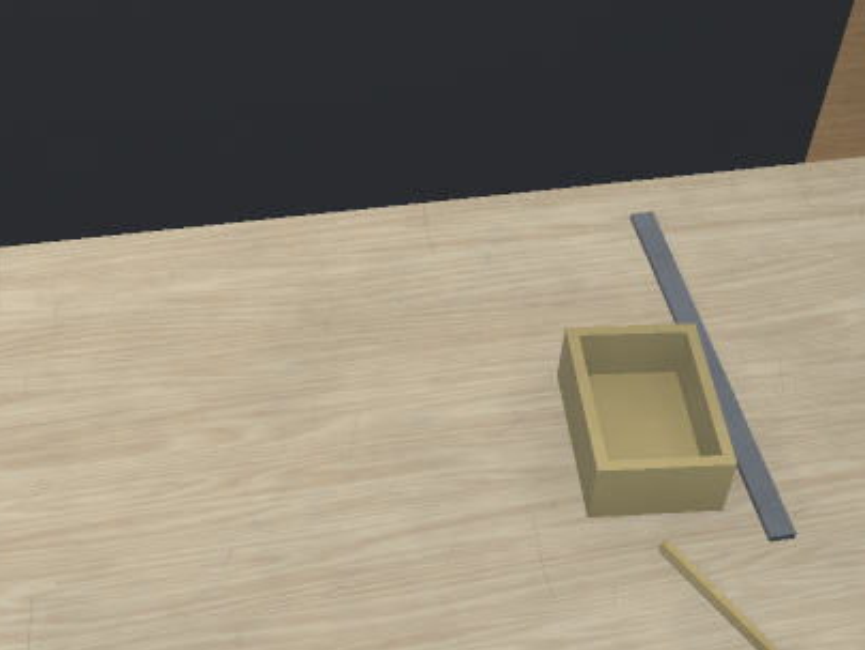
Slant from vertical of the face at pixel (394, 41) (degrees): 0
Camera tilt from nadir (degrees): 45
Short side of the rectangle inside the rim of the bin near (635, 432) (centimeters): 5.6
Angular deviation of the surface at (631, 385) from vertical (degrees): 90
